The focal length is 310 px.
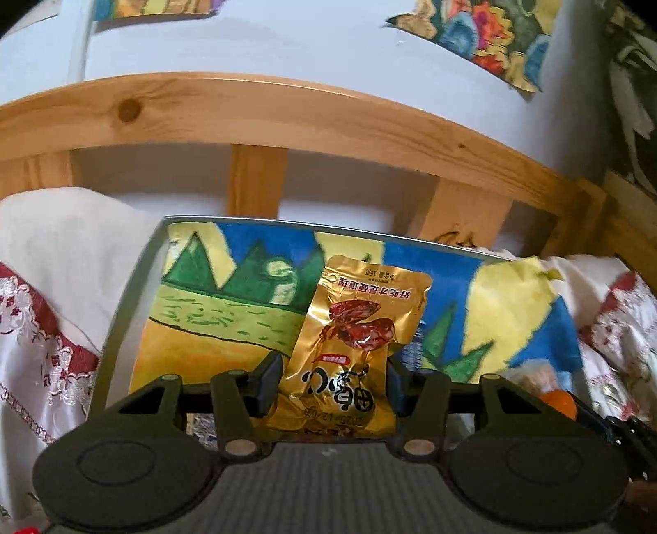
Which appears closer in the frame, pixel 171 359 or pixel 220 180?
pixel 171 359

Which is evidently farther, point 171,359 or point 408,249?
point 408,249

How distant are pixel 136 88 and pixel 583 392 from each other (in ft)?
1.396

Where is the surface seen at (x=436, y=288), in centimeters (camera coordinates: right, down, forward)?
(8.8, 0.3, 24.5)

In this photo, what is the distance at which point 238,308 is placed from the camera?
8.14 inches

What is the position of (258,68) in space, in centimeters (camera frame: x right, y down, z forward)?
(-6.6, -19.7, 22.0)

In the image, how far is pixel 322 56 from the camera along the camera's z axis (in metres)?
0.226

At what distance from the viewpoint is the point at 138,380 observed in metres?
0.159

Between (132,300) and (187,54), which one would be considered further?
(187,54)

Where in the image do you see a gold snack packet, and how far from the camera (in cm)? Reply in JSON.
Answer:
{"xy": [352, 336], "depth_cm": 14.6}

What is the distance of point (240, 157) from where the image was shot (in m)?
0.210

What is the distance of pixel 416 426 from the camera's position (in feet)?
0.222

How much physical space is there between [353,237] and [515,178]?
0.689 feet

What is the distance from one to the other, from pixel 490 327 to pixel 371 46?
288mm

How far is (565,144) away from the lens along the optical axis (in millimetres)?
339

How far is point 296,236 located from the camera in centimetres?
22.7

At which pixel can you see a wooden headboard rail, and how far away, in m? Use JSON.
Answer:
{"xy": [287, 119], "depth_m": 0.199}

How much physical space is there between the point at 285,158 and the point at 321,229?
6.3 centimetres

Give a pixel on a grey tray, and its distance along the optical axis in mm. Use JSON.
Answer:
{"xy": [122, 311], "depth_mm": 159}

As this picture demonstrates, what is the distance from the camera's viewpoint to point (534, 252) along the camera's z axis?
0.413 m
